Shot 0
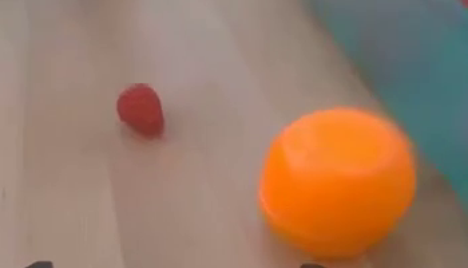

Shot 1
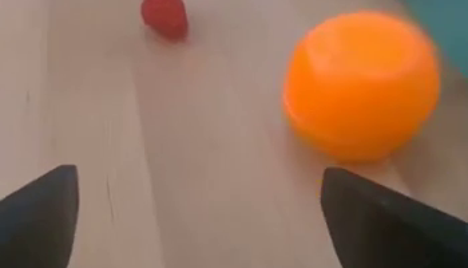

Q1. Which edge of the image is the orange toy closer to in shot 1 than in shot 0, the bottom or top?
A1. top

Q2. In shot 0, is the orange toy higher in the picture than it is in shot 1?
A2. no

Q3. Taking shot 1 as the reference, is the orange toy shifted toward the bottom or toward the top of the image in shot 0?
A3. toward the bottom

